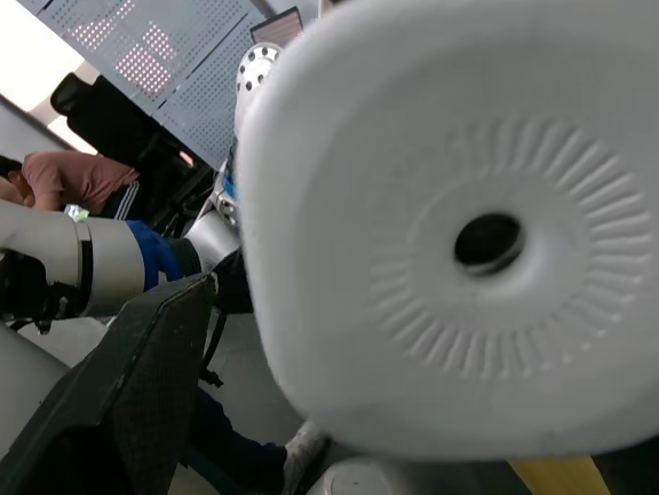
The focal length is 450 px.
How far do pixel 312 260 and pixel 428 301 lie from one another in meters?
0.017

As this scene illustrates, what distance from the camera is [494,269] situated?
0.210 feet

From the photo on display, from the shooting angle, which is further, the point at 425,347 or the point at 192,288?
the point at 192,288

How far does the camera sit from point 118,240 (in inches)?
11.34

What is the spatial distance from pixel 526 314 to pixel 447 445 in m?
0.024

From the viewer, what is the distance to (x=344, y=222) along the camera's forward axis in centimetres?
5.8

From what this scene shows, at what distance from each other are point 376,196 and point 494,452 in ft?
0.151

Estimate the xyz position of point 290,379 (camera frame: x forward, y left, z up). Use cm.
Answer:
(6.9, 0.6, -2.0)

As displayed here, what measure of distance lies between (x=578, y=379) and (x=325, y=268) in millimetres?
40

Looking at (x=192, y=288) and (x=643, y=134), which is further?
(x=192, y=288)

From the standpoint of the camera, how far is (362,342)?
6.5cm

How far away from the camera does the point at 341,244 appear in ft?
0.201

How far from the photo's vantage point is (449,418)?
0.226 ft

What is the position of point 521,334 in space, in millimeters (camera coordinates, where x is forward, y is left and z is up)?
(64, -28, -13)

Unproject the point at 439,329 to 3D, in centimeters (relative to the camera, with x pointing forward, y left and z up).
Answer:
(6.4, -1.6, -1.2)

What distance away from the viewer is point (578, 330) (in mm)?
63

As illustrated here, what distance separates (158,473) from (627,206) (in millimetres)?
80

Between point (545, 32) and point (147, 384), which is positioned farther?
point (147, 384)

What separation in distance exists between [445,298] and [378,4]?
1.55 inches

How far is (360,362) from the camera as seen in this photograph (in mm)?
66

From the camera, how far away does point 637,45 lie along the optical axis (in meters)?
0.049
